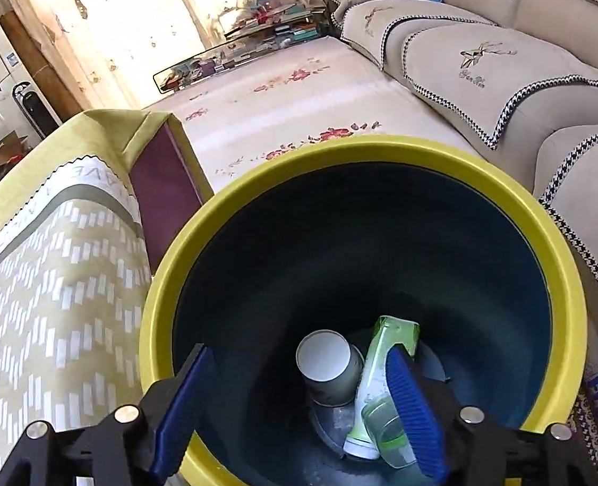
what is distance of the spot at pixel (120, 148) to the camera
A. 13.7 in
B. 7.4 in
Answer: A
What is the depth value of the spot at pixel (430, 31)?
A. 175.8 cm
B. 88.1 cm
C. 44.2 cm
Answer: B
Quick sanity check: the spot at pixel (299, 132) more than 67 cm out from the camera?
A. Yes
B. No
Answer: A
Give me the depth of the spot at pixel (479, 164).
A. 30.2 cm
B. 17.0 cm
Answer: B
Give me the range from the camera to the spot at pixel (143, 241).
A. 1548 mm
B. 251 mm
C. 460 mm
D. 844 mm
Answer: B
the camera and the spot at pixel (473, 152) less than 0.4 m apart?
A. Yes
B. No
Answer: B
